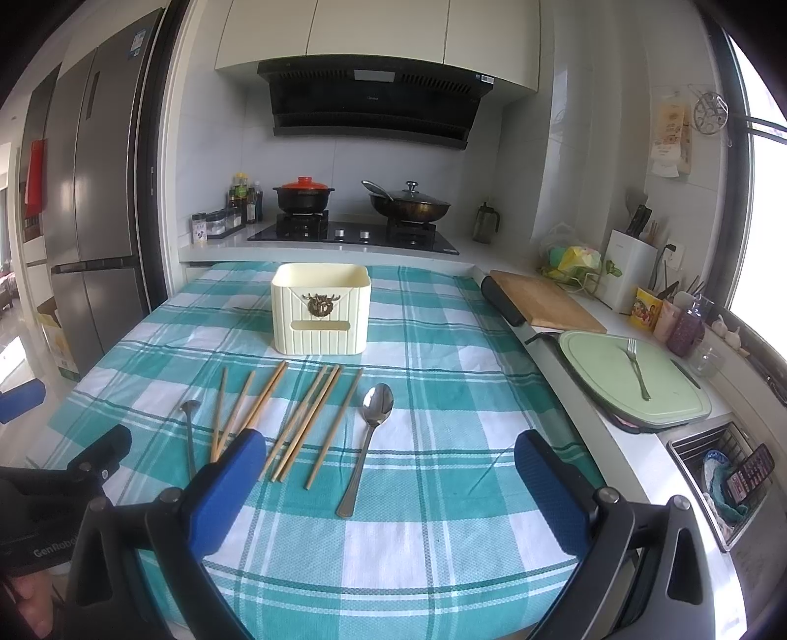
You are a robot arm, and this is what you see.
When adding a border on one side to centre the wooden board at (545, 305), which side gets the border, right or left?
right

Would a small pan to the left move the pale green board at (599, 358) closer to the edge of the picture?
yes

